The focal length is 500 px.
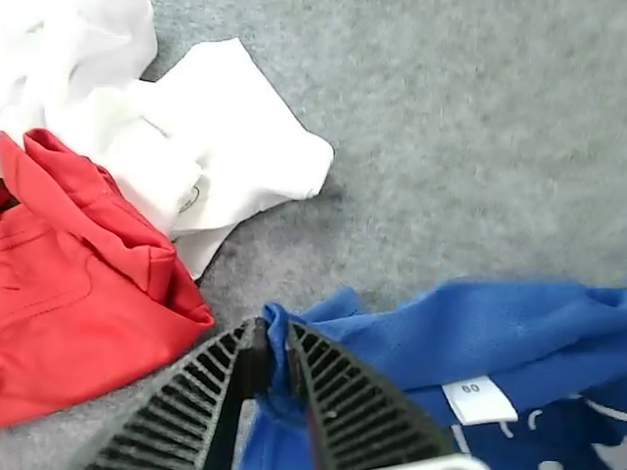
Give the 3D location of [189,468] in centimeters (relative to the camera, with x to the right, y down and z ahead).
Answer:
(-2.0, 3.7, 8.0)

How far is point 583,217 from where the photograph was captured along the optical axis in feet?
0.942

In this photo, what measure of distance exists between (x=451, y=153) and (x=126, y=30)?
20.4cm

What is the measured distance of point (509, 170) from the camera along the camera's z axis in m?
0.296

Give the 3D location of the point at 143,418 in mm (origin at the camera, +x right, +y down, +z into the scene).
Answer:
(-31, 34, 92)

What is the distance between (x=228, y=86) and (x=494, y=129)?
0.164m

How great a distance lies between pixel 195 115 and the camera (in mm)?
304

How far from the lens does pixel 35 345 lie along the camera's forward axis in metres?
0.255

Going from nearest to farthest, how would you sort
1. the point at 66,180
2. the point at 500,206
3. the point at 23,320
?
1. the point at 66,180
2. the point at 23,320
3. the point at 500,206

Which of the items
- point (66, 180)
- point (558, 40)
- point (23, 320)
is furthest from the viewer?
point (558, 40)

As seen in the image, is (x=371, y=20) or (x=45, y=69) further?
(x=371, y=20)

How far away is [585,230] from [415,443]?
24.2cm

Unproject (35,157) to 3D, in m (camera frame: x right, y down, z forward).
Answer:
(-0.131, -0.037, 0.236)

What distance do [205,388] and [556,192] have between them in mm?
254

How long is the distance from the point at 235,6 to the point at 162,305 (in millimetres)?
212

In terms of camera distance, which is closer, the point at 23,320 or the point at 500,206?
the point at 23,320

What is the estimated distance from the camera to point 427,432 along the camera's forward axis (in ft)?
0.288

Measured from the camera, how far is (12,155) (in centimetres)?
23.8

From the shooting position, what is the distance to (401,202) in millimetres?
292

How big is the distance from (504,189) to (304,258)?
0.121 metres

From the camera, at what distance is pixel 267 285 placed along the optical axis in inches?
10.94

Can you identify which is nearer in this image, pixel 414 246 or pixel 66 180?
pixel 66 180

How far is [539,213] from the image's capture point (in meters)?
0.288
